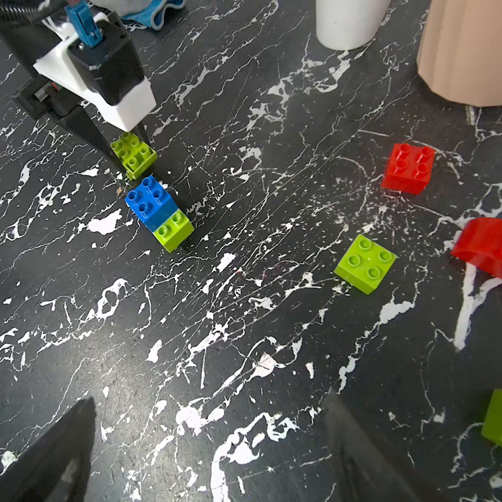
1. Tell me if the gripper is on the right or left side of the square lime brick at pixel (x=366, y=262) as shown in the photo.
Left.
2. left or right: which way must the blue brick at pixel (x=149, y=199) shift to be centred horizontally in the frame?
Right.
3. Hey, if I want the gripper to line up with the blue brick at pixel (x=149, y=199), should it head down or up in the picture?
Up.
